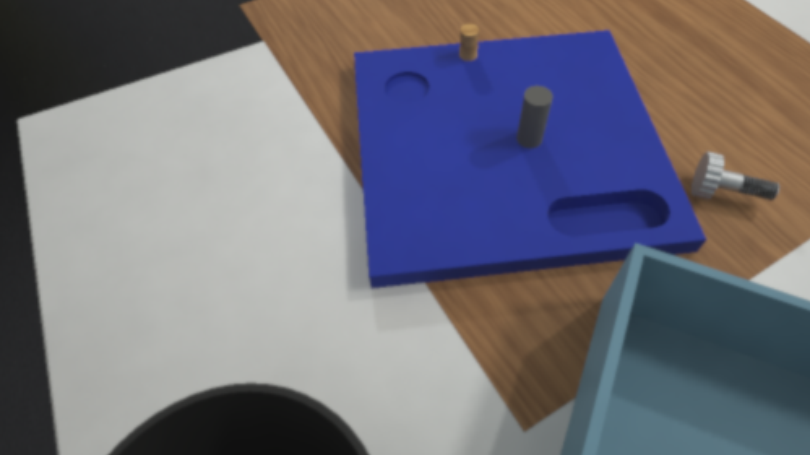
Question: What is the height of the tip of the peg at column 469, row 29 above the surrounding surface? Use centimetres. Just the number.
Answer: 2.3

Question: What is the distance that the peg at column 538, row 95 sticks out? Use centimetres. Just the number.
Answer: 3.9

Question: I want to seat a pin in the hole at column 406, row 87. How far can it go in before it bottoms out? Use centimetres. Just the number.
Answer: 0.4

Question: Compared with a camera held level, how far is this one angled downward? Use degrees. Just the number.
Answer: 58

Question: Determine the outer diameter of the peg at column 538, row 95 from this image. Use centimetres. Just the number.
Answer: 1.7

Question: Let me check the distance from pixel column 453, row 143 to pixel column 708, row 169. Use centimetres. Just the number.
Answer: 15.6

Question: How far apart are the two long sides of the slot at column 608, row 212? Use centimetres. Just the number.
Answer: 2.8

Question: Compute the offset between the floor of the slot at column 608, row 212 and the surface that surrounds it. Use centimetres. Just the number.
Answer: 1.4

